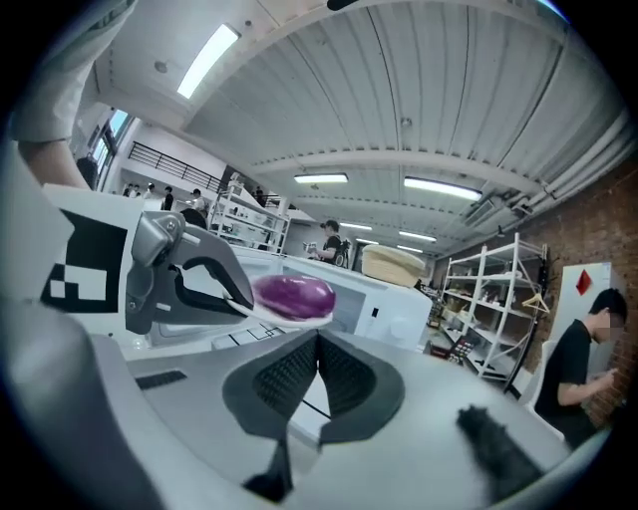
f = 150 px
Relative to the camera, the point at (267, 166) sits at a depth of 3.0 m.
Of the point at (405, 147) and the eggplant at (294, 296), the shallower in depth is the eggplant at (294, 296).
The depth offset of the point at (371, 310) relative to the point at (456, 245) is -3.3 m.
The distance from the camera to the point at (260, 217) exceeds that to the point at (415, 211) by 0.5 m.
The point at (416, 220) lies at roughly 3.6 m from the camera.
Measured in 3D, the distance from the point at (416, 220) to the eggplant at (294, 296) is 4.5 m.
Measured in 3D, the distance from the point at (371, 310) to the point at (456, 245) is 5.3 m.
